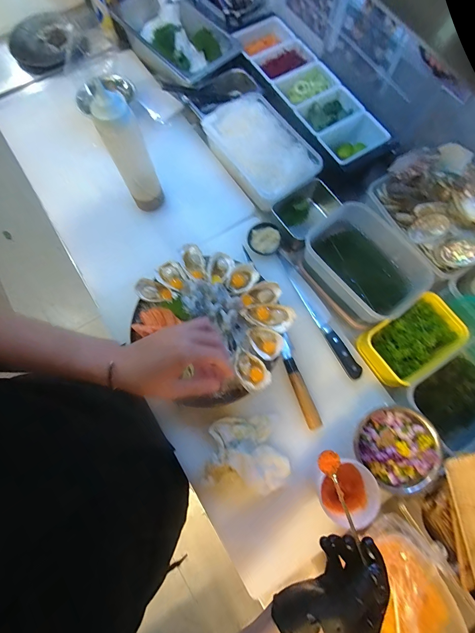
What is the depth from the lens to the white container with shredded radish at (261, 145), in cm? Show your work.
Opposite edges: (220, 105), (292, 192)
Actual size across the view ≈ 25.7 cm
Size in the image = √((292 − 220)² + (192 − 105)²) = 113 px
Focal length ≈ 300 px
Depth = focal length × actual size ÷ size in the image = 300 × 25.7 ÷ 113 = 68.2 cm
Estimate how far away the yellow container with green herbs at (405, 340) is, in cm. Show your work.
Opposite edges: (370, 370), (454, 312)
Actual size across the view ≈ 19.7 cm
Size in the image = √((454 − 370)² + (370 − 312)²) = 102 px
Depth = focal length × actual size ÷ size in the image = 300 × 19.7 ÷ 102 = 57.9 cm
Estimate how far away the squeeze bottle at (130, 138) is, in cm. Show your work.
Opposite edges: (93, 79), (160, 206)
Actual size across the view ≈ 27.0 cm
Size in the image = √((160 − 93)² + (206 − 79)²) = 144 px
Depth = focal length × actual size ÷ size in the image = 300 × 27.0 ÷ 144 = 56.2 cm
